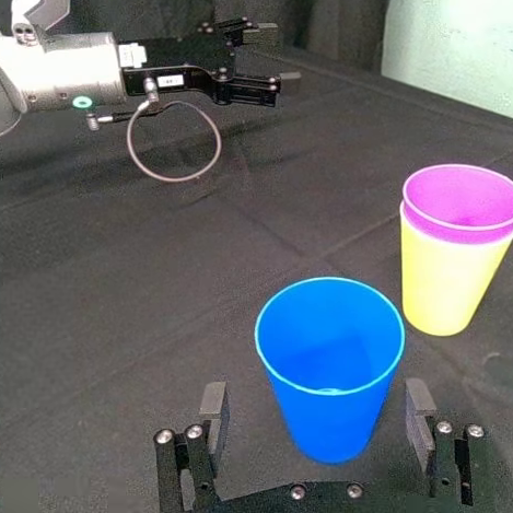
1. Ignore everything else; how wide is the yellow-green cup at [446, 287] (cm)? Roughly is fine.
roughly 6 cm
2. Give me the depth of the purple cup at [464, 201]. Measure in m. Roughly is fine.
roughly 0.26 m
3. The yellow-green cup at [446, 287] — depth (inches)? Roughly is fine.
roughly 10 in
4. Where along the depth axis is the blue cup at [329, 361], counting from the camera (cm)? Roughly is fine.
roughly 24 cm
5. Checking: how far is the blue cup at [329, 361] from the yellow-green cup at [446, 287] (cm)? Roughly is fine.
roughly 8 cm
